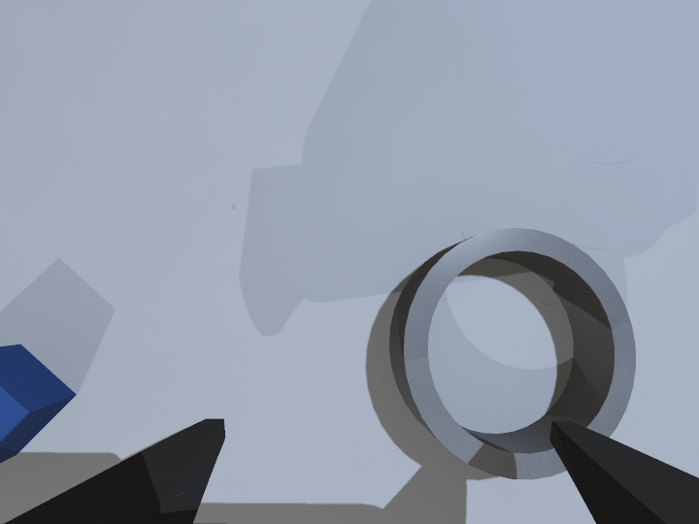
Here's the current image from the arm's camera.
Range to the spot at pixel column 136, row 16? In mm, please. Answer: 174 millimetres
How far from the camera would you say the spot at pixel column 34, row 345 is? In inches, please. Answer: 6.1 inches
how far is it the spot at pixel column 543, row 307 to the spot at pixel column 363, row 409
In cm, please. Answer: 9.3 centimetres
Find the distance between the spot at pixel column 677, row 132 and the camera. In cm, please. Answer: 20.2 centimetres
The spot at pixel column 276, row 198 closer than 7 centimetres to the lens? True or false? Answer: false
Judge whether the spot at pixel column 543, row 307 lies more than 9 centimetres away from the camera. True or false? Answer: true
